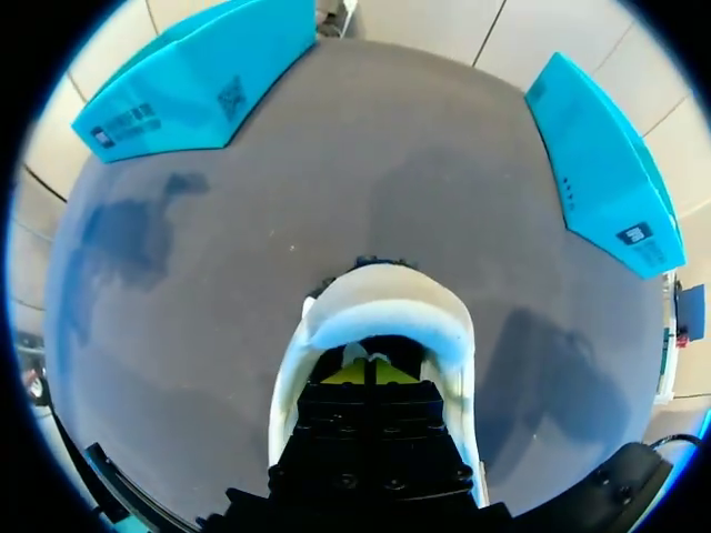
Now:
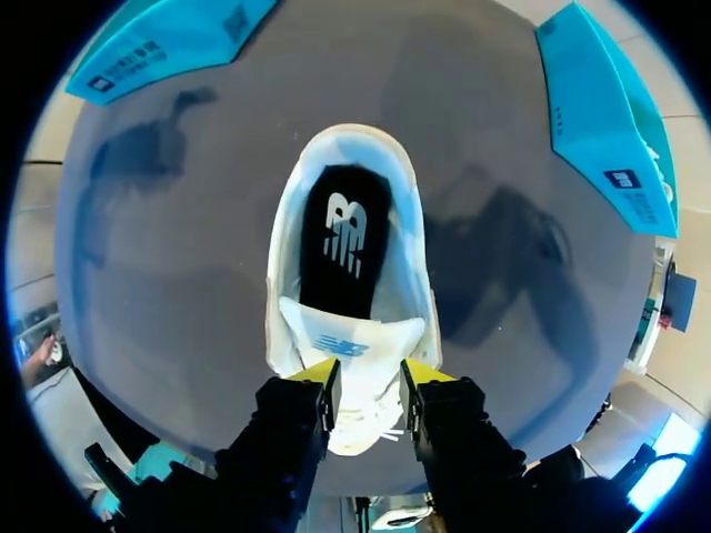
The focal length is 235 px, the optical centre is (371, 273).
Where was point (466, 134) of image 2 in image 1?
[486, 234]
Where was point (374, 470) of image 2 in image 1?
out of view
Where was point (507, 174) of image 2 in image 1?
[532, 272]
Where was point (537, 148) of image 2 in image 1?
[554, 231]
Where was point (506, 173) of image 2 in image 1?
[530, 271]
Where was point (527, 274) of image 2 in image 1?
[559, 373]
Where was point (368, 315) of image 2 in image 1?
hidden
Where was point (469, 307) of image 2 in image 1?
[502, 426]
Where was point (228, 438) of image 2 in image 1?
out of view
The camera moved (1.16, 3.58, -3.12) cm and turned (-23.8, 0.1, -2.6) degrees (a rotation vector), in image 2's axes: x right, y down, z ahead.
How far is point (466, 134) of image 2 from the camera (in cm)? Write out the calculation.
Same point in image 1: (486, 234)
Lens distortion: too large to triangulate
Depth by eye ≈ 19.6 cm
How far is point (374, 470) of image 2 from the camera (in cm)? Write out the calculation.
Same point in image 1: out of view, so can't triangulate
Depth by eye ≈ 27.7 cm
